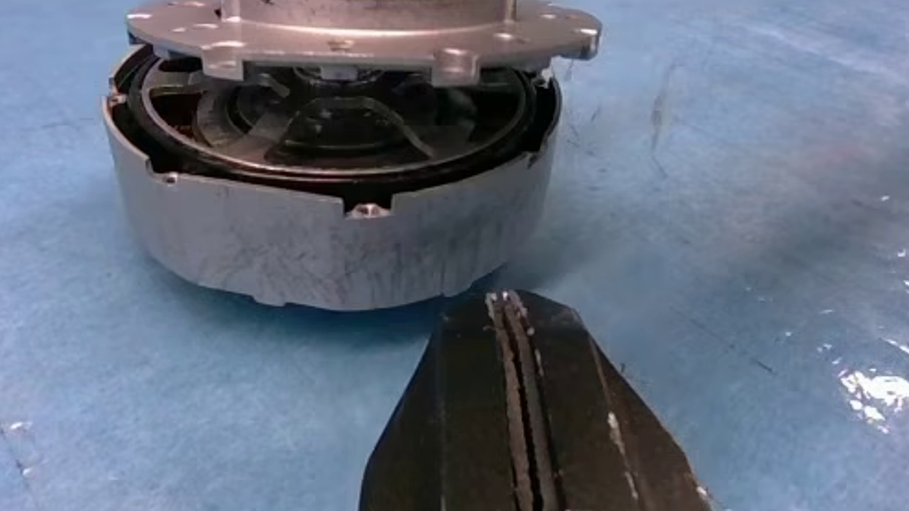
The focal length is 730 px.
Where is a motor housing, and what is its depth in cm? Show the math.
Position in the image: (332, 214)
Edge pixels: (106, 127), (556, 143)
Span in pixels = sqrt((556 - 106)**2 + (143 - 127)**2) = 450 px
Physical span ~ 8.0 cm
Depth = focal length * physical span / span in pixels = 730 * 8.0 / 450 = 13.0 cm
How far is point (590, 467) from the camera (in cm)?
6.5
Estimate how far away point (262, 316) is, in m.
0.149
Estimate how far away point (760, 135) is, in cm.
23.1
